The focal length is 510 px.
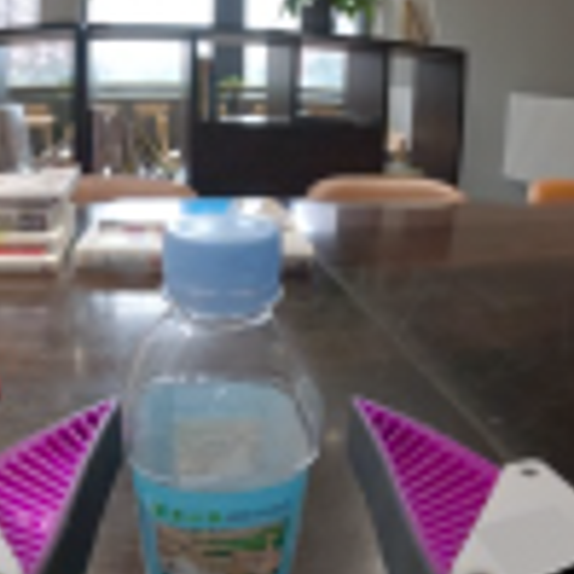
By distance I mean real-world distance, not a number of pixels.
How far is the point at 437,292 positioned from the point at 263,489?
1.516 feet

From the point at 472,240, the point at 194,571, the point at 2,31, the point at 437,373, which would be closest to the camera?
the point at 194,571

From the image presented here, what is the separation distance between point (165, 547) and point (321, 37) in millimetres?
1840

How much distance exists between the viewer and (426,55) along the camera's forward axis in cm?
193.5

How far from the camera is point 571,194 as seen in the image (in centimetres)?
129.9

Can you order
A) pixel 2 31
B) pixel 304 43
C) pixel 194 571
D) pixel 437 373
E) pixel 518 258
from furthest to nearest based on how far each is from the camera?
pixel 304 43
pixel 2 31
pixel 518 258
pixel 437 373
pixel 194 571

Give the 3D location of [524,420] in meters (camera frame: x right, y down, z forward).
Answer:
(0.174, 0.102, 0.331)

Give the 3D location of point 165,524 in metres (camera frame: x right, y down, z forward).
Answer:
(-0.034, 0.074, 0.140)

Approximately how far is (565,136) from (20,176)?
3809mm

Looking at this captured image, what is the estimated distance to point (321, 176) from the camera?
6.035 ft

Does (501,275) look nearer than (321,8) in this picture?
Yes

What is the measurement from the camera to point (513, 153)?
397.1cm

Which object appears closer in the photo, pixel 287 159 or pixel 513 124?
pixel 287 159

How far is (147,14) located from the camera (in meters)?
5.282

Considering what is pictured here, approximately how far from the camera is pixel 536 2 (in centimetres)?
334.6

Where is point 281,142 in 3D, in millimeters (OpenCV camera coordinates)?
(-15, -504, 1725)

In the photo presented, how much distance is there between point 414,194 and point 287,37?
927 mm

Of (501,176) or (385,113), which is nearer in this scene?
(385,113)

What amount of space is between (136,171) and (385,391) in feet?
5.126

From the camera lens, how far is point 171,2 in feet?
17.413

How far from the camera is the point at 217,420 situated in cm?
13.4

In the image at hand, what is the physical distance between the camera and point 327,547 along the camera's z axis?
23.1cm

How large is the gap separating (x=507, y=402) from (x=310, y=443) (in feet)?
0.871
